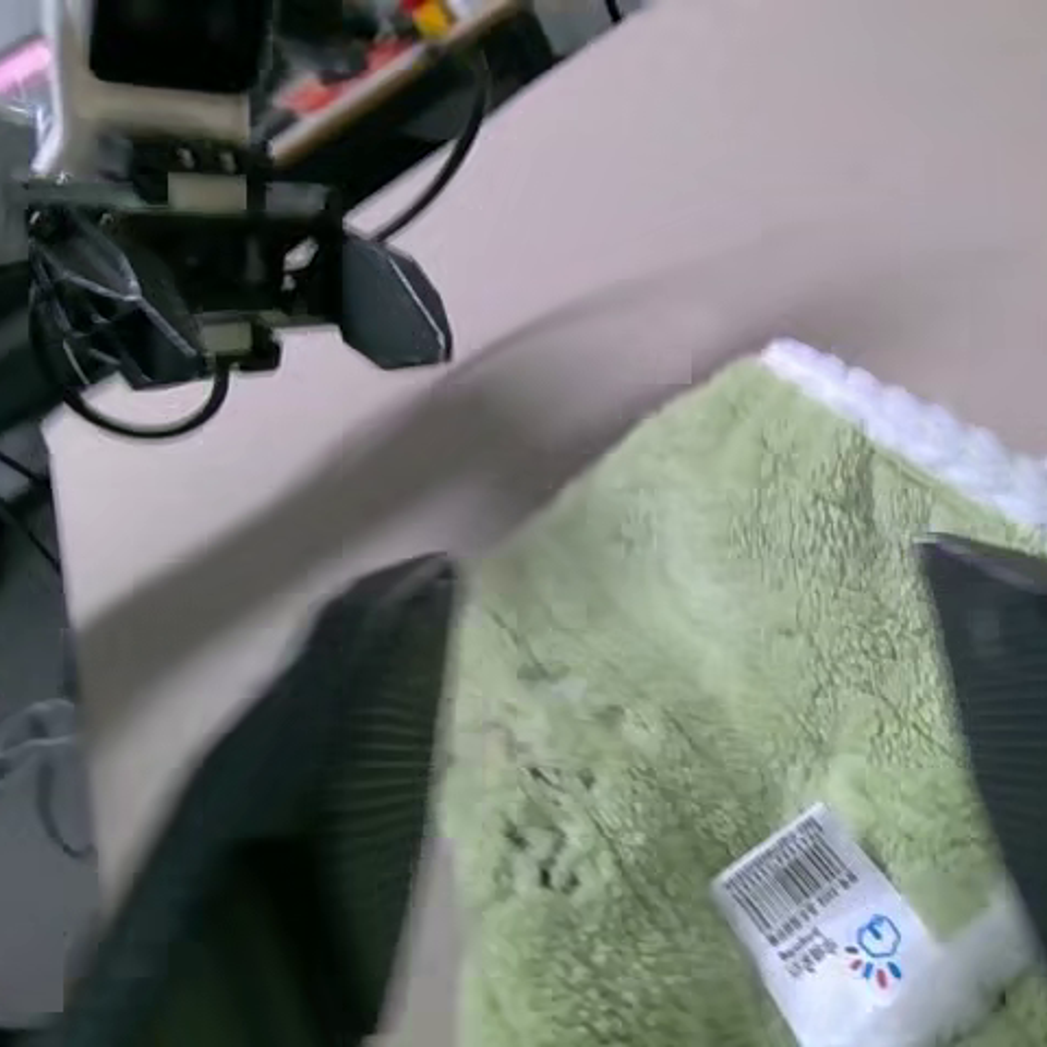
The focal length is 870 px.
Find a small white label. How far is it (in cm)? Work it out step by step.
Location: (836, 943)
Edges: (763, 974), (890, 883)
Size in the image = sqrt((890 - 763)^2 + (974 - 883)^2) = 156 px
True size ≈ 2.7 cm
Distance from the camera = focal length * true size / size in the image = 870 * 2.7 / 156 = 15.1 cm
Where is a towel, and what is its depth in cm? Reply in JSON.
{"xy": [696, 653], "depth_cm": 20.1}
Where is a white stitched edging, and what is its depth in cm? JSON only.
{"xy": [993, 480], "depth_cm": 18.7}
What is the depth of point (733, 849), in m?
0.161
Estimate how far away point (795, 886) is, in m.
0.154
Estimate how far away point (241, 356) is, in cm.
24.0
